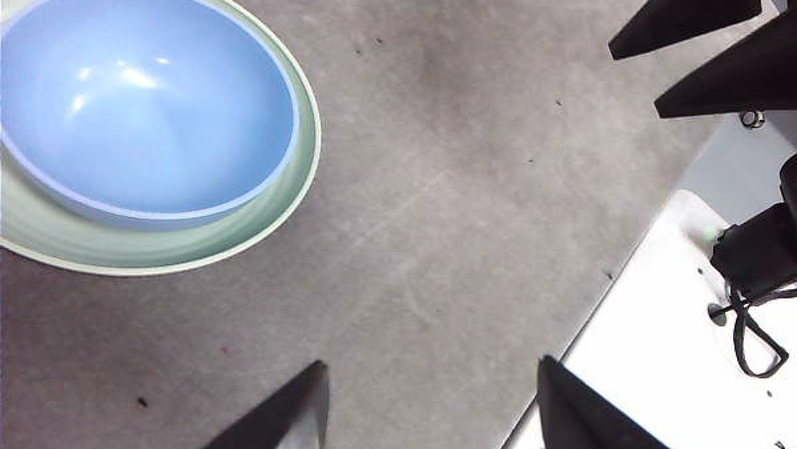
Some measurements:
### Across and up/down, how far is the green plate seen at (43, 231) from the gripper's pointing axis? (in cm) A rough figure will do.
left 17, down 2

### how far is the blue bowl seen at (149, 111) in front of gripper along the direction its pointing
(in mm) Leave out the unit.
242

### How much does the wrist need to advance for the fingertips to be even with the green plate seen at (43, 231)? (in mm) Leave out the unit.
140

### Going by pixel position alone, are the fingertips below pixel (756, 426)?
no

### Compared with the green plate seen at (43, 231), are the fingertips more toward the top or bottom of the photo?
bottom

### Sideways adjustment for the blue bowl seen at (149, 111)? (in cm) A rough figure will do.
left 16

